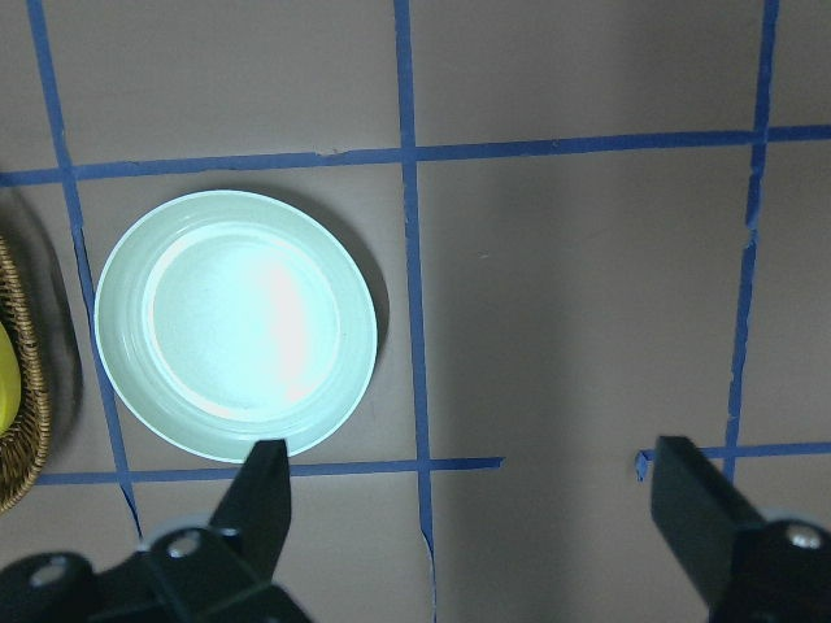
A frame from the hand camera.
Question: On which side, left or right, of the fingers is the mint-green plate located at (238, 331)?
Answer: left

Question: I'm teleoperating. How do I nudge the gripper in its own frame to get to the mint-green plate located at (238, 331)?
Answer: left 0.155 meters; down 0.037 meters; forward 0.281 meters

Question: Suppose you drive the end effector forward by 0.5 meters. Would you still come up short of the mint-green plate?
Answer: no

